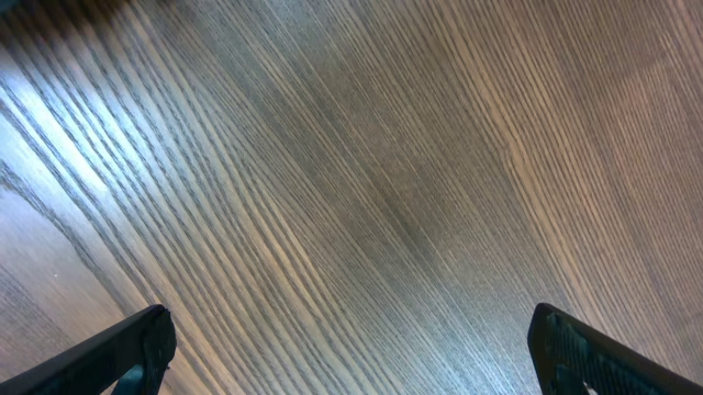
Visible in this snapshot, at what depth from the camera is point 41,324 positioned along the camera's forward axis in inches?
8.22

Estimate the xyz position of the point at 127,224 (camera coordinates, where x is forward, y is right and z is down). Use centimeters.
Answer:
(19.7, -12.5, 1.4)

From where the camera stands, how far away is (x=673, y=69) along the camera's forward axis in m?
0.191

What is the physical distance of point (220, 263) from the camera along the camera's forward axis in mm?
205

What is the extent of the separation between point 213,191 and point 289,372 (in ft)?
0.400

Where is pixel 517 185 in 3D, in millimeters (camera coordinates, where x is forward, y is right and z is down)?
(202, 94, -7)

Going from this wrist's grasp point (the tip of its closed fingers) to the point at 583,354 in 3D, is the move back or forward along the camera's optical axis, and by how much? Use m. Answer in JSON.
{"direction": "back", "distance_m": 0.022}

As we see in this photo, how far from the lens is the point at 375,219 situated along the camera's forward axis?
0.202m

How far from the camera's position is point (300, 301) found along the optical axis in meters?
0.212

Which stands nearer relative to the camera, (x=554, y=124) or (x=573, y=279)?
(x=554, y=124)

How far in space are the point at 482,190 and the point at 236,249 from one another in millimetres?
144

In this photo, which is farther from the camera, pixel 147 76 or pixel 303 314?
pixel 303 314

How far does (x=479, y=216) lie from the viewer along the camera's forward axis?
205 mm

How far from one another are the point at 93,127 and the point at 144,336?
0.496ft

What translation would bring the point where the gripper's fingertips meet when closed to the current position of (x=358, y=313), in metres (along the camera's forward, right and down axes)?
(0.120, 0.004, 0.036)

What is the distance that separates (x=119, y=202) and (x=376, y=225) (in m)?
0.143

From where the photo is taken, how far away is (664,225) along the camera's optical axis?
0.211 metres

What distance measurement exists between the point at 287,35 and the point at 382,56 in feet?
0.162

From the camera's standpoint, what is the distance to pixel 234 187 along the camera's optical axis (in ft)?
0.640

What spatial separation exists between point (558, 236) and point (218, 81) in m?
0.210

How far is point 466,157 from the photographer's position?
19.7 cm

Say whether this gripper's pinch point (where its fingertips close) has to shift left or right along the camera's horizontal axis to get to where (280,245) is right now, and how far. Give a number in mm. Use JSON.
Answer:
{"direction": "left", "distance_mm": 40}

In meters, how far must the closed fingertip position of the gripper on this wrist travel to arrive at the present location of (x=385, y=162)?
0.115

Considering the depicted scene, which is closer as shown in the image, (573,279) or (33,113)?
(33,113)

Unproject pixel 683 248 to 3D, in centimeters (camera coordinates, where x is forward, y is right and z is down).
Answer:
(21.5, 20.2, 3.1)
